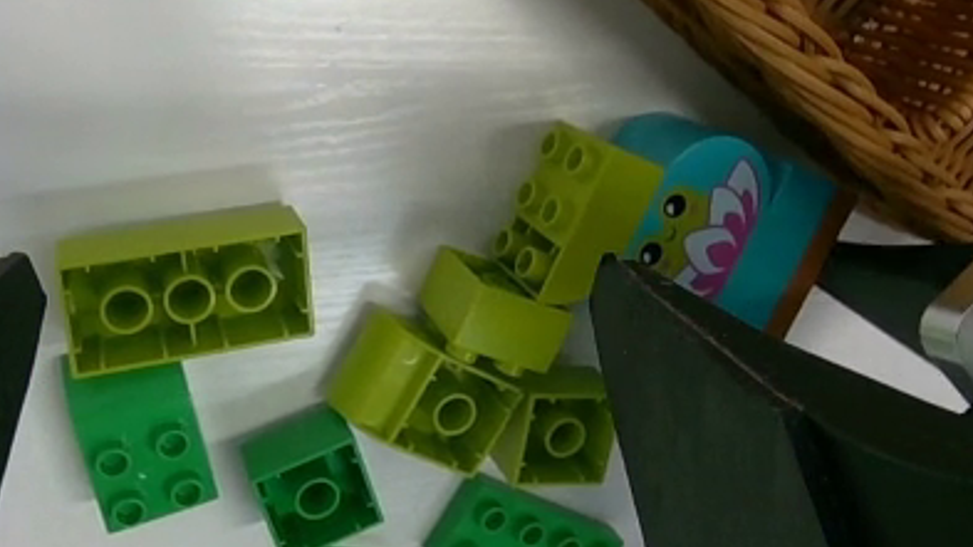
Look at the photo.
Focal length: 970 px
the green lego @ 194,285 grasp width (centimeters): 3.6
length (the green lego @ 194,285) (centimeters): 6.3
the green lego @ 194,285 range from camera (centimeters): 25.9
